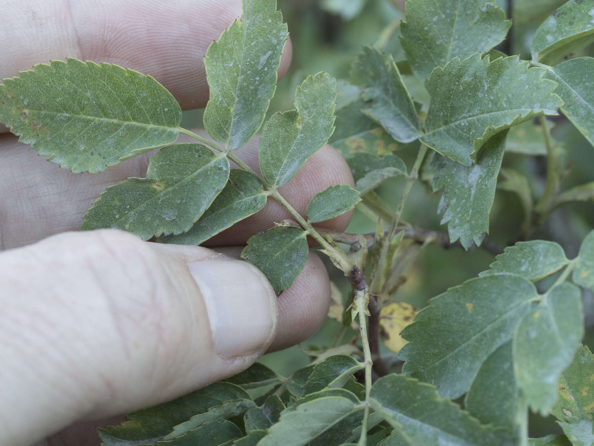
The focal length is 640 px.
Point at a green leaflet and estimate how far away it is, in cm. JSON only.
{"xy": [163, 194], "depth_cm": 9.7}
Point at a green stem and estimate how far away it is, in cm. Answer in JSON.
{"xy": [281, 201], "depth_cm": 10.0}
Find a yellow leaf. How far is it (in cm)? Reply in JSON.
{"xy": [395, 323], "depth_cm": 12.7}
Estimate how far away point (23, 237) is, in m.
0.12
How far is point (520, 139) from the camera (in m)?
0.13
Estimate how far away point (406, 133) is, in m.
0.11
